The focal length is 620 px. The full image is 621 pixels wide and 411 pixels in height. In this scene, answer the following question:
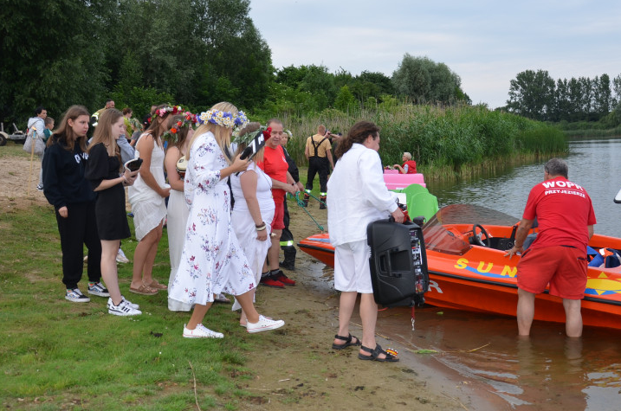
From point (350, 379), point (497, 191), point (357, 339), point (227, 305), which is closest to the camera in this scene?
point (350, 379)

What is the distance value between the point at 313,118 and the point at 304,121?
427mm

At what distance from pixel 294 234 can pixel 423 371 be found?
6482mm

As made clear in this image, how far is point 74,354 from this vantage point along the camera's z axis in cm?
462

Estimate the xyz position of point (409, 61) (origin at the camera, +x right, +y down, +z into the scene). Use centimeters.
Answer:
(879, -1279, 5466)

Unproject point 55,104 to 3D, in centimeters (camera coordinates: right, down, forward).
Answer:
(-1008, -402, 2492)

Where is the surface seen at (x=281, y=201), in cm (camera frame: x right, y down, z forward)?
(-38, -6, 799)

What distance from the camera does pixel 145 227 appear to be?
6.35m

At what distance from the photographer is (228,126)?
16.7 ft

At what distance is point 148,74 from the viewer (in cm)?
4133

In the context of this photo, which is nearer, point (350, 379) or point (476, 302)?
point (350, 379)

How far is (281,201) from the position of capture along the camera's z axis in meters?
8.01

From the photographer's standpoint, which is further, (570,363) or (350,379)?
(570,363)

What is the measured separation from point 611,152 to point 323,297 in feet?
123

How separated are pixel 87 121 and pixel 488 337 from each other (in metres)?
4.55

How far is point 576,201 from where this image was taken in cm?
590

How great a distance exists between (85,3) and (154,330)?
81.4 feet

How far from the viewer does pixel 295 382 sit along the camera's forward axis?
456 centimetres

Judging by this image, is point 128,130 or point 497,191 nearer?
point 128,130

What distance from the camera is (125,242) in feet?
30.2

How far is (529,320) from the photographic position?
20.7 feet

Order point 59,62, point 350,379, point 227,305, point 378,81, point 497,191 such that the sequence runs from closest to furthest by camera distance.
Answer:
point 350,379 < point 227,305 < point 497,191 < point 59,62 < point 378,81

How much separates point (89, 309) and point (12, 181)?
8314 mm
